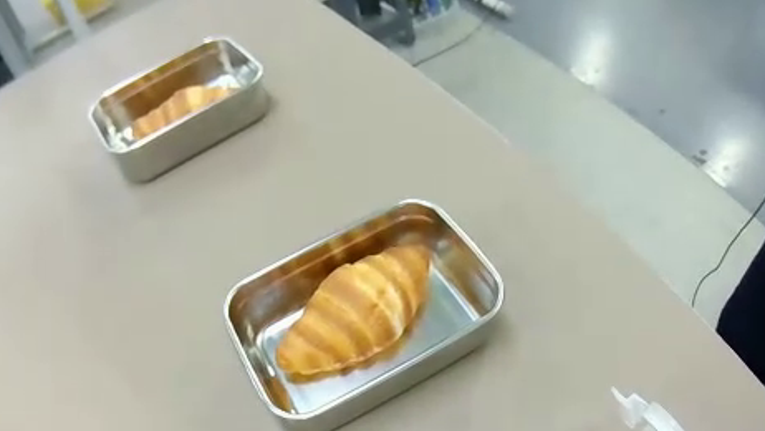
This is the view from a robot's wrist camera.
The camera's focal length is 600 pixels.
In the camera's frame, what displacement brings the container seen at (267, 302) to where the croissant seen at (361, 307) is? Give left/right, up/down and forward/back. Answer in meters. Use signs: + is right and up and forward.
0.071, -0.003, -0.029
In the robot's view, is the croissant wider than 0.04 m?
yes
